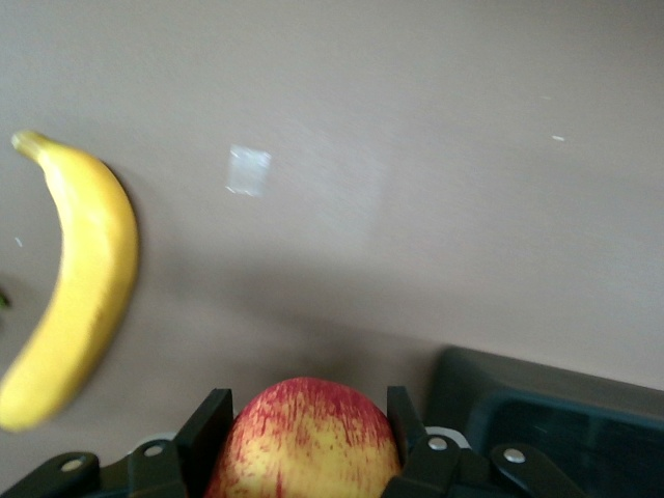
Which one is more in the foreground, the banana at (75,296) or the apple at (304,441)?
The apple.

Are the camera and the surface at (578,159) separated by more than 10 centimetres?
Yes.

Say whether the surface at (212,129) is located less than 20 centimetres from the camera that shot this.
No.

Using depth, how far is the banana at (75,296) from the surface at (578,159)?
Approximately 34.0 centimetres.

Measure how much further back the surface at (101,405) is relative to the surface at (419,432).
Approximately 15.9 centimetres.

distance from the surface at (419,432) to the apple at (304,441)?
Approximately 3.5 centimetres.

